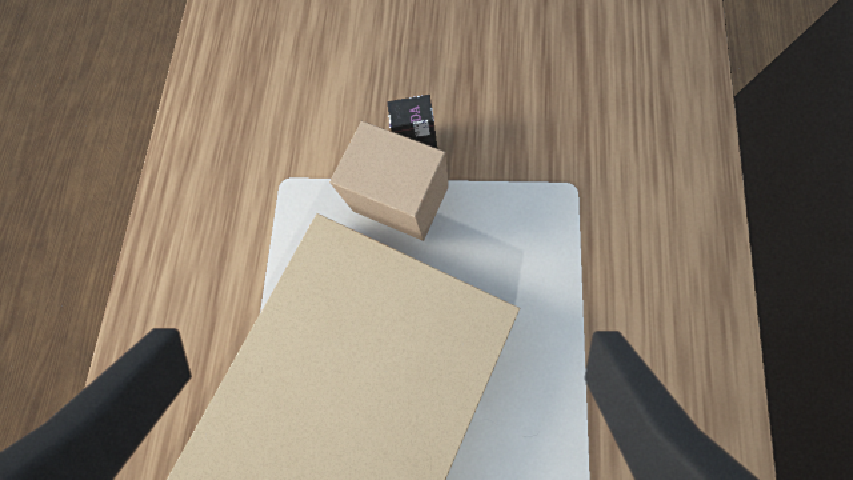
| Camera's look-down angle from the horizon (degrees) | 75 deg |
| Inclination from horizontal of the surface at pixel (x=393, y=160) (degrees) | 0 deg |
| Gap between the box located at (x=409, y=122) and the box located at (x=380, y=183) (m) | 0.009 m |
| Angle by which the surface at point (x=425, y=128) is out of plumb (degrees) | 1 deg |
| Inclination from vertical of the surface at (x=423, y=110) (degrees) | 90 deg |
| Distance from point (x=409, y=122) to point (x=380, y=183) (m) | 0.058 m |
